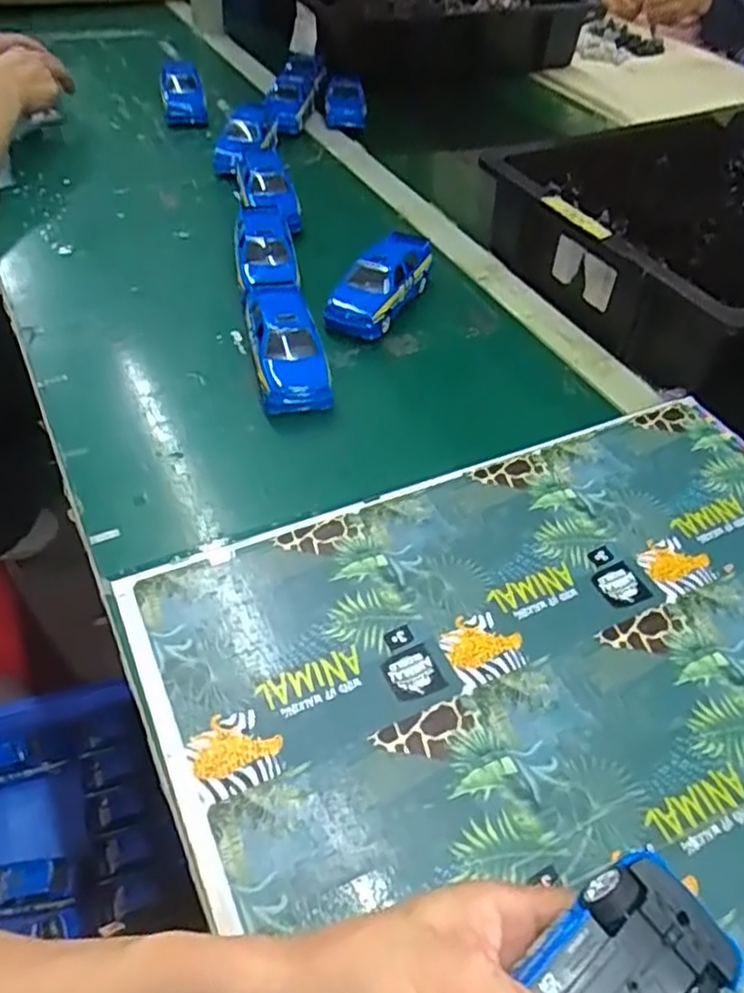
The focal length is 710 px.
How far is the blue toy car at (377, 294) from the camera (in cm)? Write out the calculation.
Edge pixels: (424, 238), (337, 334)
Physical span ~ 11.2 cm
Span in the image = sqrt((424 - 337)**2 + (334 - 238)**2) = 130 px
Distance = focal length * physical span / span in the image = 710 * 11.2 / 130 = 61.2 cm
